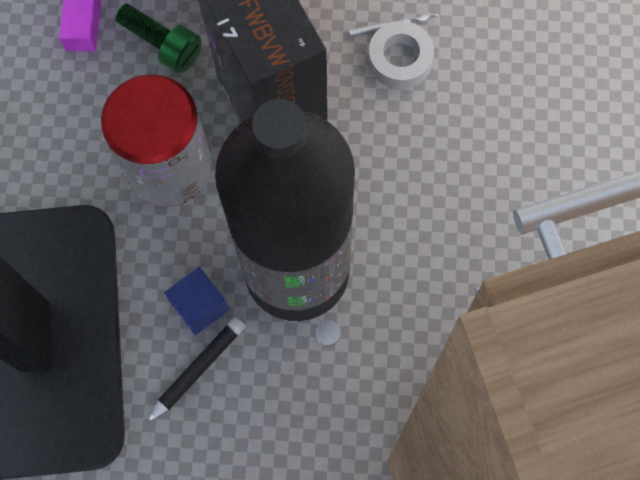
The marker at (198, 367) lies at roughly 87.2 cm from the camera.
As the crow flies, the cube at (197, 301) to the bolt at (169, 42) is 22.8 cm.
The depth of the spot at pixel (99, 386) is 87.1 cm.
The distance from the spot at pixel (99, 386) to the marker at (198, 367) is 8.0 cm.
The bolt at (169, 42) has a depth from the camera of 92.8 cm.
Looking at the spot at pixel (437, 375) and the cube at (197, 301), the camera sits closer to the spot at pixel (437, 375).
The vector from the spot at pixel (201, 164) to the spot at pixel (614, 59) has a length of 37.6 cm.
